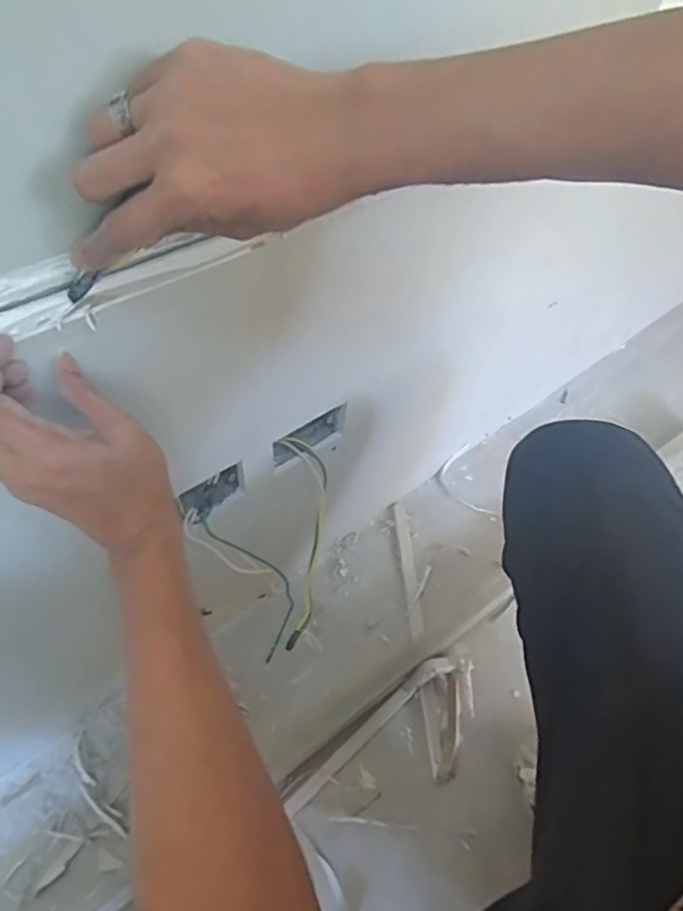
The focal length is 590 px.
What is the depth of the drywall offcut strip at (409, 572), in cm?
89.7
